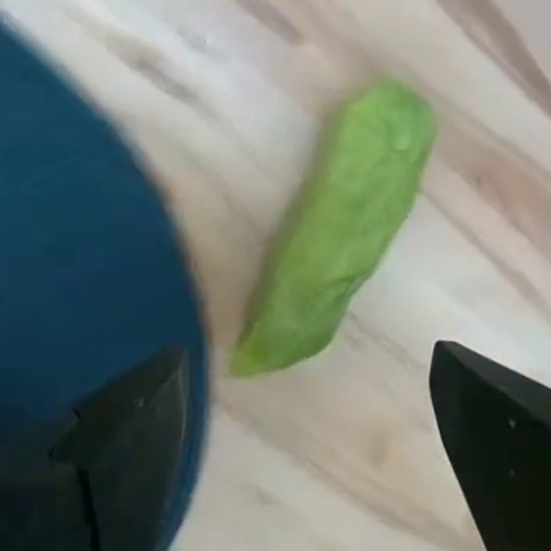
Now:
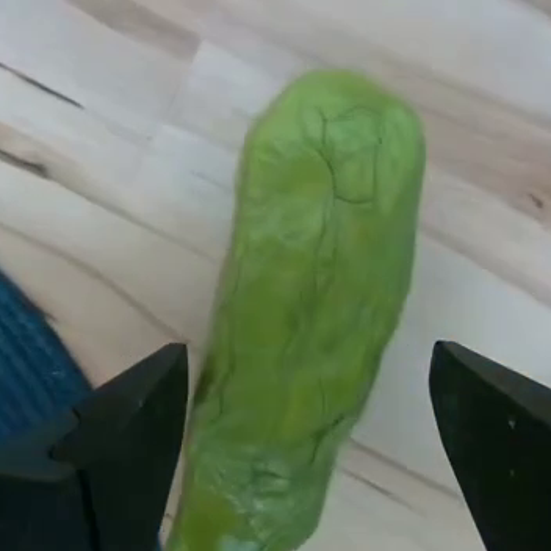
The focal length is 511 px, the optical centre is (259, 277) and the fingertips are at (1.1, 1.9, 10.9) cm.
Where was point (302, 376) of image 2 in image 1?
[349, 244]
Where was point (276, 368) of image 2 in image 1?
[338, 236]
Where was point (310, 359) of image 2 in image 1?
[355, 235]
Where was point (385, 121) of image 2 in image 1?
[419, 116]
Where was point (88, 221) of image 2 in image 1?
[208, 136]
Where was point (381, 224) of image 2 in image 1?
[405, 172]
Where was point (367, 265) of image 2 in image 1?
[392, 192]
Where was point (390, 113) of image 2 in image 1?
[422, 113]
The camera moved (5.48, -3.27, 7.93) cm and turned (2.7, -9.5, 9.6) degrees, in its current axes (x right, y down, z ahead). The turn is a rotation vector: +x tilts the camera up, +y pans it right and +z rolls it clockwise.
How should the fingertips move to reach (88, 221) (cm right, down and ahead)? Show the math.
Match in image 1: (208, 136)
Lens distortion: small
Without the rotation = (208, 136) rotated by (-2.7, 9.5, -9.6) degrees = (272, 166)
Disparity in x = 272 - 88 = 184 px
Pixels from centre = 272 - 259 = 13 px
Depth = (focal length · move right - pixels from centre · move ahead) / disparity = (511 · 5.48 - 13 · 7.93) / 184 = (2800.28 - 103.09) / 184 = 2697.19 / 184 = 14.7 cm
Right of the camera = (x - centre x) · depth / focal length = (88 - 259) · 14.7 / 511 = -4.9 cm
Down from the camera = (y - centre y) · depth / focal length = (221 - 277) · 14.7 / 511 = -1.6 cm
From the fingertips = (right, down, depth) - fingertips = (-4.9, -1.6, 14.7) - (1.1, 1.9, 10.9) = (-6.0, -3.5, 3.8) cm
Between the fingers? no
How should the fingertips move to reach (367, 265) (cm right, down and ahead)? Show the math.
Match in image 1: (392, 192)
Lens distortion: small
Without the rotation = (392, 192) rotated by (-2.7, 9.5, -9.6) degrees = (470, 183)
Disparity in x = 470 - 367 = 103 px
Pixels from centre = 470 - 259 = 211 px
Depth = (focal length · move right - pixels from centre · move ahead) / disparity = (511 · 5.48 - 211 · 7.93) / 103 = (2800.28 - 1673.23) / 103 = 1127.05 / 103 = 10.9 cm
Right of the camera = (x - centre x) · depth / focal length = (367 - 259) · 10.9 / 511 = 2.3 cm
Down from the camera = (y - centre y) · depth / focal length = (265 - 277) · 10.9 / 511 = -0.3 cm
From the fingertips = (right, down, depth) - fingertips = (2.3, -0.3, 10.9) - (1.1, 1.9, 10.9) = (1.2, -2.2, 0.0) cm
Between the fingers? no
